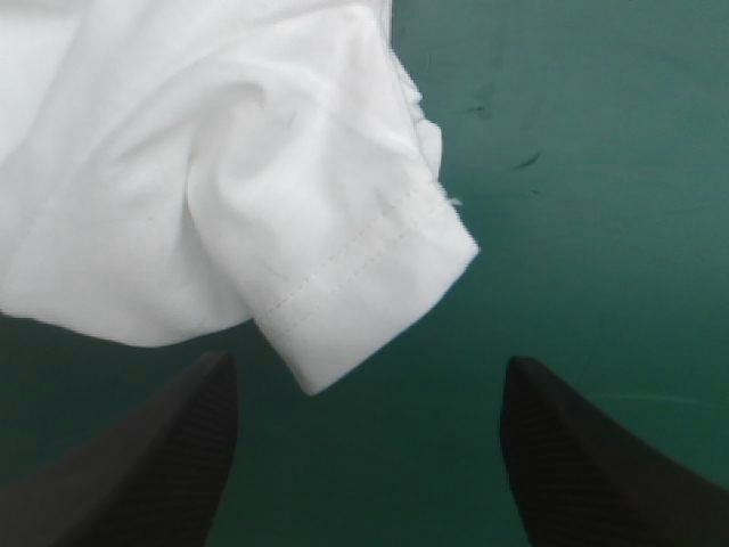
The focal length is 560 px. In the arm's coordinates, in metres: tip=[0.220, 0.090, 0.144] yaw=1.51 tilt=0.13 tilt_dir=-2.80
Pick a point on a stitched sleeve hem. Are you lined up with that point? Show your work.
Stitched sleeve hem: at (376, 285)
Going straight down, the gripper lands at: (371, 363)
Error right in the image ≈ 0.001 m
Error up in the image ≈ 0.019 m
Image right, in the arm's axes = (cos(yaw), sin(yaw)) = (cos(1.51), sin(1.51)) = (0.061, 0.998)
Image up, in the arm's axes = (-sin(yaw), cos(yaw)) = (-0.998, 0.061)
Move = error right * image right + error up * image up = 0.001 * (0.061, 0.998) + 0.019 * (-0.998, 0.061) = (-0.019, 0.002) m
Target = tip + move = (0.220, 0.090) + (-0.019, 0.002) = (0.201, 0.092) m
Length of the move = sqrt((-0.019)^2 + 0.002^2) = 0.019 m
Lined up (within 0.02 m)? 0.019 < 0.02, so yes
